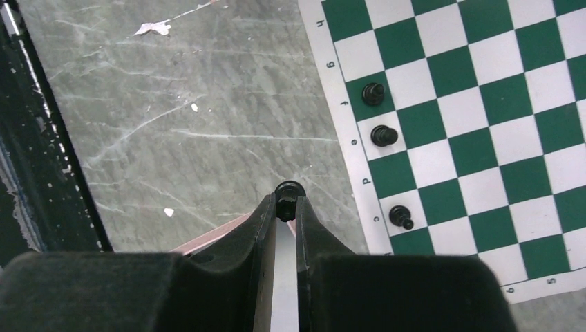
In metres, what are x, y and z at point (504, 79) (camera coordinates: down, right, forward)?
(-0.074, 0.180, 0.260)

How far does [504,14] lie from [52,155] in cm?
44.6

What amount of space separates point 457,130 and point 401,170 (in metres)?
0.060

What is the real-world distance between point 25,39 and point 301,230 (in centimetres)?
36.4

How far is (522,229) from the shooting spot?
0.889ft

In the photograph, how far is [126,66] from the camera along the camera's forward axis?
288mm

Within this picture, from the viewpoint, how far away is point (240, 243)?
8.5 centimetres

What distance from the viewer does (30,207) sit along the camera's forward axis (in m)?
0.308

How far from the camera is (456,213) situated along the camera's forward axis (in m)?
0.274

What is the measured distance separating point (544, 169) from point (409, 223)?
12.9cm

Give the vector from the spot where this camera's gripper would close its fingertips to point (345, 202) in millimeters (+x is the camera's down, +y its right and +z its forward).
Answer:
(17, 50, 134)

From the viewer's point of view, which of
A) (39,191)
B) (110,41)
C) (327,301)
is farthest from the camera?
(39,191)

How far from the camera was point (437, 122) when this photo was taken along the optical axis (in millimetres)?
268

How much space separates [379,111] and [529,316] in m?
0.240

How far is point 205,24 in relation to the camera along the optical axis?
27.8cm

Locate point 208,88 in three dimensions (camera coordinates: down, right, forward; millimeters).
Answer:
(-71, -85, 283)

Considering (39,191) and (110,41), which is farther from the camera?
(39,191)

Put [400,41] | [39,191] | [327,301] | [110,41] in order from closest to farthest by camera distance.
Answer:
1. [327,301]
2. [400,41]
3. [110,41]
4. [39,191]

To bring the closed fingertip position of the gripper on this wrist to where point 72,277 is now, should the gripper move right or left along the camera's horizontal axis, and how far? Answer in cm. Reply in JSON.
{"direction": "left", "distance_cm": 1.9}

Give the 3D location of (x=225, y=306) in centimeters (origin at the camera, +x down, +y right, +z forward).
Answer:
(2.2, -1.1, 4.6)

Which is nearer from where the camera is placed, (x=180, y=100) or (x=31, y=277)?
(x=31, y=277)

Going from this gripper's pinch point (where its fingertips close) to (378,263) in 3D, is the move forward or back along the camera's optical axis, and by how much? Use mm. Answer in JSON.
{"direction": "back", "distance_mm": 115}

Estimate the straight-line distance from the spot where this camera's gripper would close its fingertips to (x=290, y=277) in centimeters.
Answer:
10.8

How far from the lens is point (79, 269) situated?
0.107ft

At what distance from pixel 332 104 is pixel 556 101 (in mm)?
194

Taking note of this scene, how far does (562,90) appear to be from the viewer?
0.257 meters

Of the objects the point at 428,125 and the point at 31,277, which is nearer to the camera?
the point at 31,277
